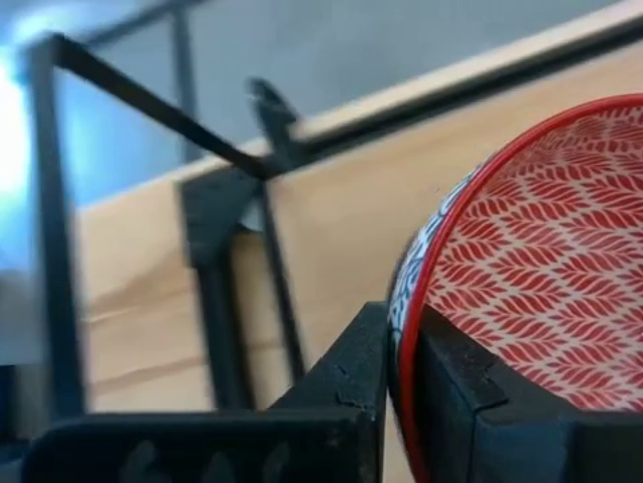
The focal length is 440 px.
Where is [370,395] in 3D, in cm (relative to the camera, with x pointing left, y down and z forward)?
(-0.7, 2.2, 6.1)

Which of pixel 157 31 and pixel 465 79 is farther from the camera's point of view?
pixel 157 31

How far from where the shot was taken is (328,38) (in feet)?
4.567

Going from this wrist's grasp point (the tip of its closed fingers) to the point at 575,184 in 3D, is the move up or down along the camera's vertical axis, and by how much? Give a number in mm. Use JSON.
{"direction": "up", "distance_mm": 35}

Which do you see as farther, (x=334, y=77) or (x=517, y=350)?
(x=334, y=77)

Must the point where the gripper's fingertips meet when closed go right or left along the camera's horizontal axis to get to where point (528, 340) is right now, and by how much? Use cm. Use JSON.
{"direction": "right", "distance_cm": 3.7}

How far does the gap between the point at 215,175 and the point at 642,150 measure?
0.838 ft

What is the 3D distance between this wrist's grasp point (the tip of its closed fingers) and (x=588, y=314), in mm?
57

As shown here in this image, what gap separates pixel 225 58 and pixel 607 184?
1606 millimetres

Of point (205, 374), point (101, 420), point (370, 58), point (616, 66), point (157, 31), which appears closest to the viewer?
point (101, 420)

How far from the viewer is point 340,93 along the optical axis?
4.377 feet

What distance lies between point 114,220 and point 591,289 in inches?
13.96

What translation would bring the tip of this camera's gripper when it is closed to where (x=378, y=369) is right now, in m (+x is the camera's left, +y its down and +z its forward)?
(0.010, 0.001, -0.038)

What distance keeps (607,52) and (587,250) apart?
0.148m

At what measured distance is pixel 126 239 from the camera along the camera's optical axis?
0.361m

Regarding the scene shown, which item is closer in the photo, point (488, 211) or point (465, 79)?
point (488, 211)

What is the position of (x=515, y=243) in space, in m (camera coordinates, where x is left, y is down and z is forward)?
(-0.052, 0.001, 0.113)

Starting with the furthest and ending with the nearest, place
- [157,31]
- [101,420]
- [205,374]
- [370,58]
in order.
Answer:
[157,31]
[370,58]
[205,374]
[101,420]

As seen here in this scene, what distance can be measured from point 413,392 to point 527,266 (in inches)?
2.12

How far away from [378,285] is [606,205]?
13.4 cm

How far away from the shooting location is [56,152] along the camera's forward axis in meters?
0.122

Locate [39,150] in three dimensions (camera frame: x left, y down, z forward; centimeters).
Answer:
(7.5, -2.4, 12.2)

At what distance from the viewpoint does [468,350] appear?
7.5 centimetres

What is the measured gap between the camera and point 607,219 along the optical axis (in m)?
0.114

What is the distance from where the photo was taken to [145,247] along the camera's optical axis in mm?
352

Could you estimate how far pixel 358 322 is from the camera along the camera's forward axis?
3.61 inches

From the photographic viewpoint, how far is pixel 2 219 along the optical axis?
1.843 meters
